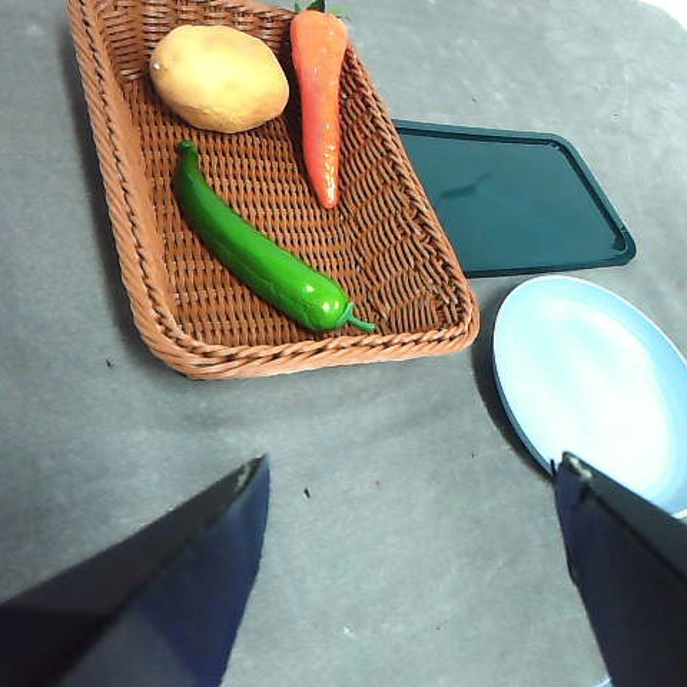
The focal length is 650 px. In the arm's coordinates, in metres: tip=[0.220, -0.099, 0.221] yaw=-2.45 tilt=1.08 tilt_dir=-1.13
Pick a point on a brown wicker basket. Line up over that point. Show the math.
Brown wicker basket: pixel (119, 244)
Where the gripper would land: (216, 682)
Offset right in the image ≈ -0.089 m
Offset up in the image ≈ 0.167 m
Image right, in the arm's axes = (cos(yaw), sin(yaw)) = (cos(-2.45), sin(-2.45)) = (-0.770, -0.638)
Image up, in the arm's axes = (-sin(yaw), cos(yaw)) = (0.638, -0.770)
Move = offset right · image right + offset up · image up = -0.089 · (-0.770, -0.638) + 0.167 · (0.638, -0.770) = (0.175, -0.072) m
Target = tip + move = (0.220, -0.099) + (0.175, -0.072) = (0.395, -0.171) m
Distance to move = √(0.175² + (-0.072)²) = 0.189 m
Already lined up (within 0.02 m)? 0.189 ≥ 0.02, so no
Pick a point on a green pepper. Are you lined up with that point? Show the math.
Green pepper: pixel (254, 258)
Where the gripper would land: (216, 682)
Offset right in the image ≈ -0.026 m (as if seen from straight overhead; perspective puts the point's pixel right of the landing spot)
Offset up in the image ≈ 0.205 m
Image right, in the arm's axes = (cos(yaw), sin(yaw)) = (cos(-2.45), sin(-2.45)) = (-0.770, -0.638)
Image up, in the arm's axes = (-sin(yaw), cos(yaw)) = (0.638, -0.770)
Move = offset right · image right + offset up · image up = -0.026 · (-0.770, -0.638) + 0.205 · (0.638, -0.770) = (0.151, -0.141) m
Target = tip + move = (0.220, -0.099) + (0.151, -0.141) = (0.371, -0.240) m
Distance to move = √(0.151² + (-0.141)²) = 0.207 m
Lined up (within 0.02 m)? 0.207 ≥ 0.02, so no
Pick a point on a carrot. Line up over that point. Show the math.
Carrot: pixel (321, 93)
Where the gripper would land: (216, 682)
Offset right in the image ≈ -0.007 m (as if seen from straight overhead; perspective puts the point's pixel right of the landing spot)
Offset up in the image ≈ 0.350 m
Image right, in the arm's axes = (cos(yaw), sin(yaw)) = (cos(-2.45), sin(-2.45)) = (-0.770, -0.638)
Image up, in the arm's axes = (-sin(yaw), cos(yaw)) = (0.638, -0.770)
Move = offset right · image right + offset up · image up = -0.007 · (-0.770, -0.638) + 0.350 · (0.638, -0.770) = (0.229, -0.265) m
Target = tip + move = (0.220, -0.099) + (0.229, -0.265) = (0.449, -0.364) m
Distance to move = √(0.229² + (-0.265)²) = 0.350 m
Already lined up (within 0.02 m)? 0.350 ≥ 0.02, so no
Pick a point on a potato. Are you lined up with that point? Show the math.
Potato: pixel (219, 75)
Where the gripper would land: (216, 682)
Offset right in the image ≈ -0.070 m
Offset up in the image ≈ 0.317 m
Image right, in the arm's axes = (cos(yaw), sin(yaw)) = (cos(-2.45), sin(-2.45)) = (-0.770, -0.638)
Image up, in the arm's axes = (-sin(yaw), cos(yaw)) = (0.638, -0.770)
Move = offset right · image right + offset up · image up = -0.070 · (-0.770, -0.638) + 0.317 · (0.638, -0.770) = (0.256, -0.199) m
Target = tip + move = (0.220, -0.099) + (0.256, -0.199) = (0.476, -0.298) m
Distance to move = √(0.256² + (-0.199)²) = 0.324 m
Lined up (within 0.02 m)? 0.324 ≥ 0.02, so no
